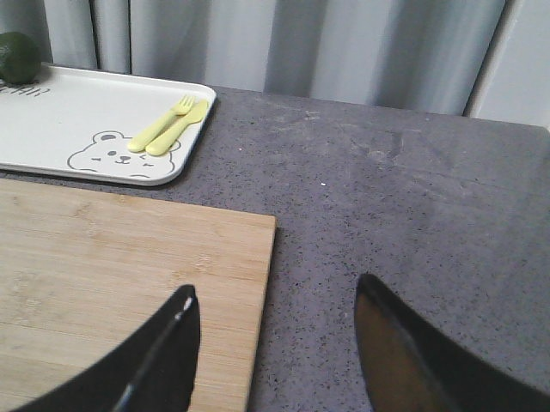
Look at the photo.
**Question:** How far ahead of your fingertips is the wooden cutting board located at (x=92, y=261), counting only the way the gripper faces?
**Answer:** 19.6 centimeters

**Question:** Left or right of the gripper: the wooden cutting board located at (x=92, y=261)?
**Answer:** Left

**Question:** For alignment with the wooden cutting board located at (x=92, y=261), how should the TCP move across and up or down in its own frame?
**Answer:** Left by 14.6 centimeters, down by 9.5 centimeters

